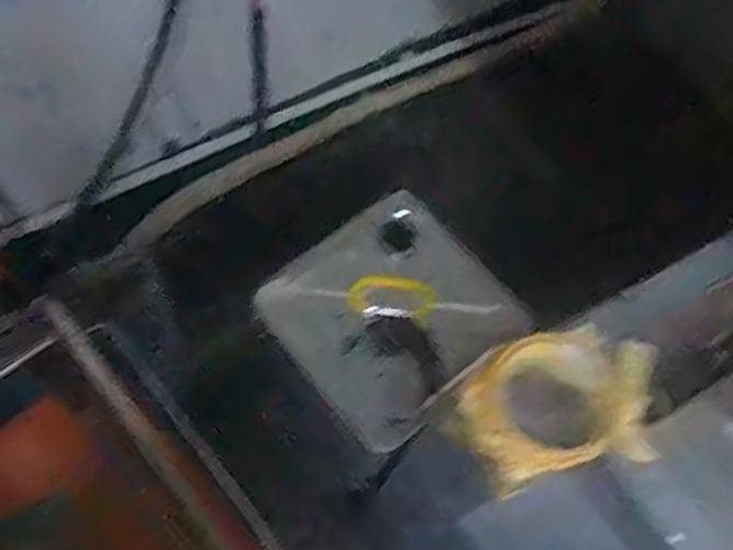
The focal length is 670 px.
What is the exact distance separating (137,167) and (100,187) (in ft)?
0.266

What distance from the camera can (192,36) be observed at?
1093mm

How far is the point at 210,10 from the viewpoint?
42.04 inches

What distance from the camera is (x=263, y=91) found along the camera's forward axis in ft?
4.373

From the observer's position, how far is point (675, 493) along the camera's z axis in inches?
17.62

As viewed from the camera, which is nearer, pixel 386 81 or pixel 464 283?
pixel 464 283

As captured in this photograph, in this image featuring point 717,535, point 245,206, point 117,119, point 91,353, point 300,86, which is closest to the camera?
point 717,535

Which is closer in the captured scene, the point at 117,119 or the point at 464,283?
the point at 464,283

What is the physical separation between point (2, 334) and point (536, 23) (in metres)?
1.239

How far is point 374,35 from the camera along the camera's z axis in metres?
1.397

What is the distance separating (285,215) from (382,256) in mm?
843

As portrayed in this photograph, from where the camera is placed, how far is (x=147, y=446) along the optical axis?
82.0 cm

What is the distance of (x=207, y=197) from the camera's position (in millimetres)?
1432

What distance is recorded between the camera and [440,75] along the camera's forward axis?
5.046 feet

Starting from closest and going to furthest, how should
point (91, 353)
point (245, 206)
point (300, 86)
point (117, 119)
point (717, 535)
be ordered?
point (717, 535), point (91, 353), point (117, 119), point (300, 86), point (245, 206)

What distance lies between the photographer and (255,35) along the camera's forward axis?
120.0cm

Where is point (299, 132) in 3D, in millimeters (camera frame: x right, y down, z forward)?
(-150, -307, 1469)

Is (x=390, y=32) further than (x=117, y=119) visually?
Yes

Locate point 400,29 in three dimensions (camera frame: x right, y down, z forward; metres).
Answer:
(0.064, -0.502, 1.422)

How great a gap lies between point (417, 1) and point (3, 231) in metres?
0.943

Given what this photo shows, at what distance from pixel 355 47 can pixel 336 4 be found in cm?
13.2

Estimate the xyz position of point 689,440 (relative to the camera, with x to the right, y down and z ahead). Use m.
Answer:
(0.199, 0.103, 0.437)

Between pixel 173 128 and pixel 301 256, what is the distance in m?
0.627
